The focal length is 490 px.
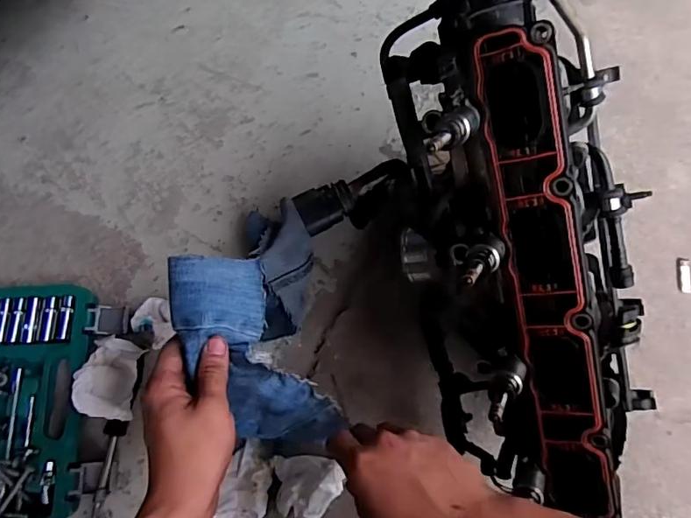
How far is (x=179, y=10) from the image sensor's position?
68.0 centimetres

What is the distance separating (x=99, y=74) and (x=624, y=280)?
0.66 meters

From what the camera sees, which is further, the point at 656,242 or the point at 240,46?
the point at 240,46

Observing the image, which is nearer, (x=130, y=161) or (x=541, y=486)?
(x=541, y=486)

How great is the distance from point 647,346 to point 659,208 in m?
0.16

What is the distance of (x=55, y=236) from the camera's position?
1.900 ft

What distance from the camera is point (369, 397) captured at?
0.53 m

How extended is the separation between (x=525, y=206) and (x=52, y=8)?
74.4cm

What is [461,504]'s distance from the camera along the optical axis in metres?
0.30

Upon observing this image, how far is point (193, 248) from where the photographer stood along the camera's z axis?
1.876 ft

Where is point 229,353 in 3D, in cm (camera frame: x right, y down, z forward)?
(-9.3, 7.6, 38.4)

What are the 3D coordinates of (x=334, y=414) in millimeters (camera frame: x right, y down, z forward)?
(-11, 139, 440)

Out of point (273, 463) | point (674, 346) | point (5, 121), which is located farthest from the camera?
point (5, 121)

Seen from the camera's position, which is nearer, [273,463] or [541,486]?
[541,486]

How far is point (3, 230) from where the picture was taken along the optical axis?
58.3 cm

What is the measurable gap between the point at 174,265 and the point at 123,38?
47.0 cm

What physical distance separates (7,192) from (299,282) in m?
0.41

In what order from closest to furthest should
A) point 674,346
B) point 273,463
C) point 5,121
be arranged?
1. point 273,463
2. point 674,346
3. point 5,121

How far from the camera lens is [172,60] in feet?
2.15

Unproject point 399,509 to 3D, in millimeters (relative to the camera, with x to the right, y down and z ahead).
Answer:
(33, 155, 307)

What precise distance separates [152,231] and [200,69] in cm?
24.0

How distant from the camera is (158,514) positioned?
0.29 meters

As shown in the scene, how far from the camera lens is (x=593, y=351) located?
1.073 feet
